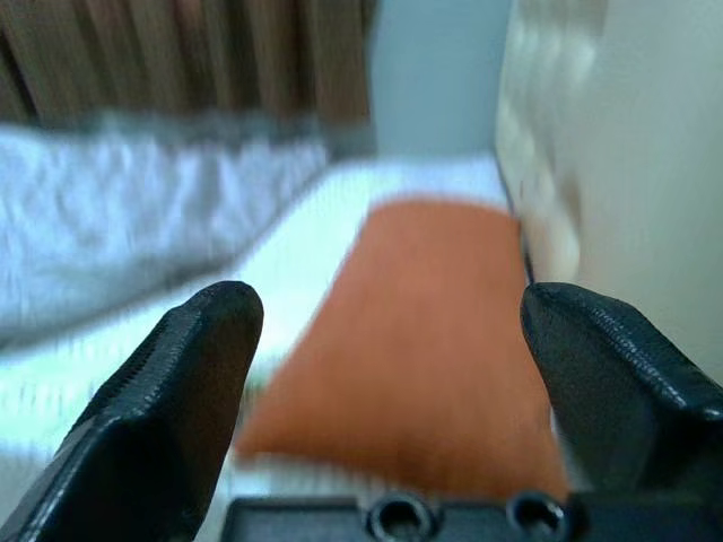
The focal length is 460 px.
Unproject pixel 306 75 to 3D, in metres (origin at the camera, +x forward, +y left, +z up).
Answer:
(1.085, 0.129, 0.458)

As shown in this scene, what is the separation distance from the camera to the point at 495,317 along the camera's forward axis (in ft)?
1.321

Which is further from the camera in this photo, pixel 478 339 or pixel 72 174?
pixel 72 174

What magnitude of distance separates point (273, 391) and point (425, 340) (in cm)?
12.9

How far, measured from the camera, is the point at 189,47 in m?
1.102

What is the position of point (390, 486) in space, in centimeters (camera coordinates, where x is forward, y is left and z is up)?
(32.9, -2.1, -15.8)

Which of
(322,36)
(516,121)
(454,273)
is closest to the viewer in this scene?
(454,273)

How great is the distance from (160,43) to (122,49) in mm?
212

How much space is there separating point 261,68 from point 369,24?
0.276 meters

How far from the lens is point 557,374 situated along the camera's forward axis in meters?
0.089

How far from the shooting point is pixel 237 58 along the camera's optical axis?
1.092 metres

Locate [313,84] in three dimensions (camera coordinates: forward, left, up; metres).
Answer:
(1.064, 0.110, 0.428)

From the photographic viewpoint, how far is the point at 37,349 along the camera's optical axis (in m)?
0.560

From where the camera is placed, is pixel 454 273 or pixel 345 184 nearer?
pixel 454 273

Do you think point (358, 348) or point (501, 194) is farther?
point (501, 194)

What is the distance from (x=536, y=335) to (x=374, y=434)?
0.246m

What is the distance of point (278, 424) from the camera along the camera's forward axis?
344 millimetres

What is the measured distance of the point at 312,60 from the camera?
103.0 centimetres

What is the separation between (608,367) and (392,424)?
0.268 meters

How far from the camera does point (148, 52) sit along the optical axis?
106.7 centimetres

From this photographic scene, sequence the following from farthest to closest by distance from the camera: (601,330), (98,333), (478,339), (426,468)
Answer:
(98,333) → (478,339) → (426,468) → (601,330)

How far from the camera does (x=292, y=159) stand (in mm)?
1103

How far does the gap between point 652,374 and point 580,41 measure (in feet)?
1.561
